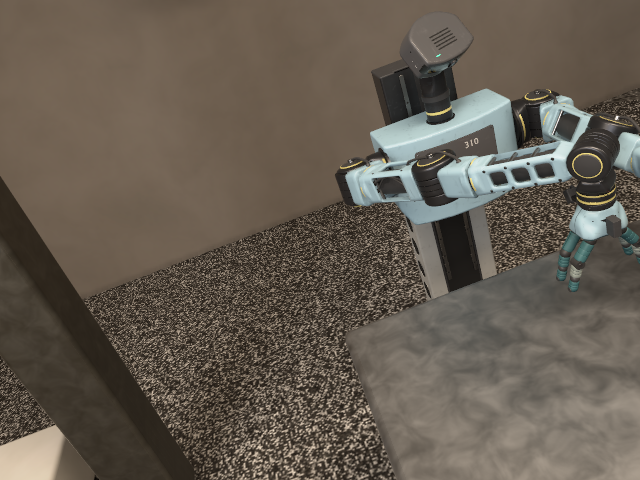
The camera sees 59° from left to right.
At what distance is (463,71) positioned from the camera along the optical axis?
11.132ft

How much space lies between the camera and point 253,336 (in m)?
2.711

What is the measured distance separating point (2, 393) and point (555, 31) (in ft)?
12.217

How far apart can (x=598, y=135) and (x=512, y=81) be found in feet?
9.263

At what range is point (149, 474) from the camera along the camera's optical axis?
6.001 ft

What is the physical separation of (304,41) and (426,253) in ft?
6.310

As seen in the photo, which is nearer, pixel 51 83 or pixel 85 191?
pixel 51 83

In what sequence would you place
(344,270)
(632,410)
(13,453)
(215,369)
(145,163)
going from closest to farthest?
(632,410), (13,453), (215,369), (344,270), (145,163)

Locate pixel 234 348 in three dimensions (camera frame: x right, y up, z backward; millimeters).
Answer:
(-404, -513, -2679)

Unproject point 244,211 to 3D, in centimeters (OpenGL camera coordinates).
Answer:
(-47.2, 17.8, -353.8)

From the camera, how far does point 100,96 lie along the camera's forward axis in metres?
3.078

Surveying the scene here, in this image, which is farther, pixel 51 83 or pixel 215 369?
pixel 51 83

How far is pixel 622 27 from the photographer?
3454 mm

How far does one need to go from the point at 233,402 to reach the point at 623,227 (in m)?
1.816

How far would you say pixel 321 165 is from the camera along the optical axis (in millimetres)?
3495

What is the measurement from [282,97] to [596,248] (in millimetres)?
2345

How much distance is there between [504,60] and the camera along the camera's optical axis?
3409mm

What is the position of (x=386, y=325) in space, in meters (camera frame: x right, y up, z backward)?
(0.145, -0.187, -1.235)

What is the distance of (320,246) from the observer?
10.589 feet

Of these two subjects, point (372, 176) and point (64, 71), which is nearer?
point (372, 176)

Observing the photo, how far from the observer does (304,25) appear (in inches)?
122.35

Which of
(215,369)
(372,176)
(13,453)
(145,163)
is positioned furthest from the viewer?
(145,163)

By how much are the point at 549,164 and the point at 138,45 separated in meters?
2.626
